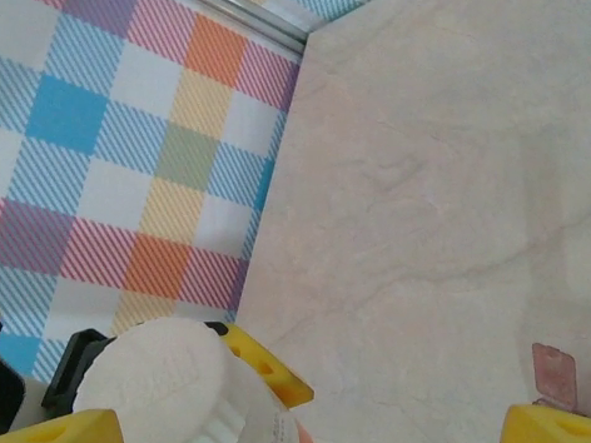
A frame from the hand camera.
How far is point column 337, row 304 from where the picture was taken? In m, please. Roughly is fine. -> 0.55 metres.
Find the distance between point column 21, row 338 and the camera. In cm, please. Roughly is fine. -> 66 centimetres.
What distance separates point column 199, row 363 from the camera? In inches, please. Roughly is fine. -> 5 inches.
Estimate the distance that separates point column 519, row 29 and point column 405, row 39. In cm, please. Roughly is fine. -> 16 centimetres.
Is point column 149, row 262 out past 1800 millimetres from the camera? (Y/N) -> N.
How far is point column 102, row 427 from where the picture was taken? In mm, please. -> 84 millimetres.
